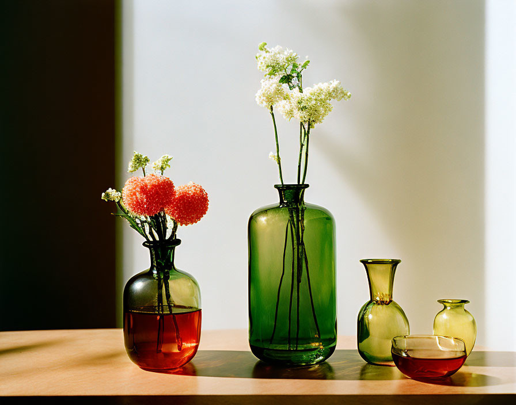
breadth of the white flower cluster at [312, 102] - 0.06 meters
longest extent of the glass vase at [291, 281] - 0.30 meters
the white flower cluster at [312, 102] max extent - 0.11 meters
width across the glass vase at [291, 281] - 0.14 meters
